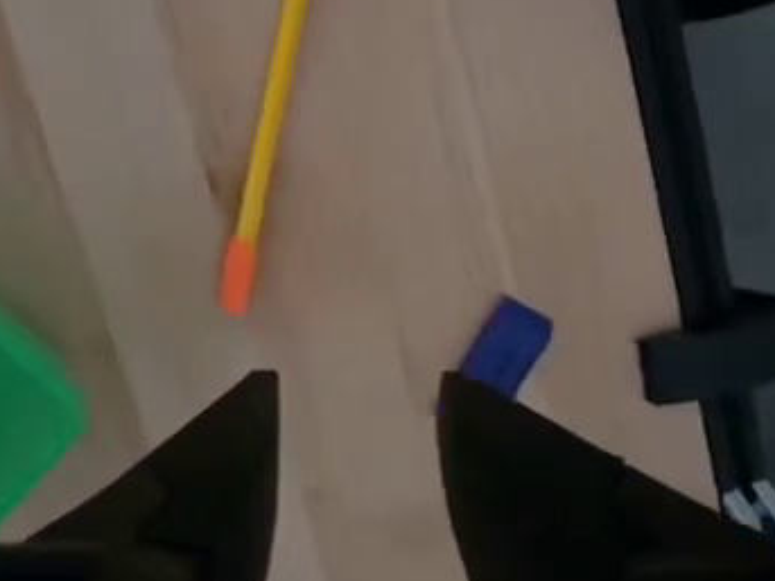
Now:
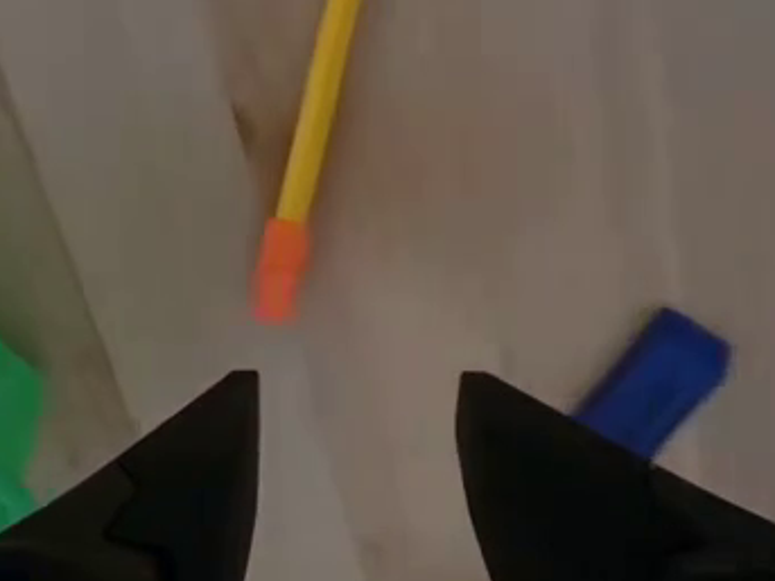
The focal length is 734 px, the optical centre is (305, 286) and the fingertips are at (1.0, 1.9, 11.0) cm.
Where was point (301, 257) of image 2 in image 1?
[254, 267]
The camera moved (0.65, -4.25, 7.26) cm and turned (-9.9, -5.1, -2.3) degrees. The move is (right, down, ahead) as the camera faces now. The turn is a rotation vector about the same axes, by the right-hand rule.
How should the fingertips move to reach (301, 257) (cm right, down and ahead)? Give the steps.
Same point in image 1: (254, 267)
Lens distortion: small
Corrected for the turn = (254, 267) rotated by (9.9, 5.1, 2.3) degrees = (323, 138)
Shift in y = 138 - 257 = -119 px
Pixels from centre = 138 - 286 = -148 px
Depth = (focal length * move down - pixels from centre * move ahead) / shift = (734 * (-4.25) - (-148) * 7.26) / (-119) = (-3119.5 - (-1074.48)) / (-119) = -2045.02 / (-119) = 17.2 cm
Right of the camera = (x - centre x) * depth / focal length = (301 - 305) * 17.2 / 734 = -0.1 cm
Down from the camera = (y - centre y) * depth / focal length = (257 - 286) * 17.2 / 734 = -0.7 cm
From the fingertips = (right, down, depth) - fingertips = (-0.1, -0.7, 17.2) - (1.0, 1.9, 11.0) = (-1.1, -2.6, 6.2) cm
Between the fingers? no
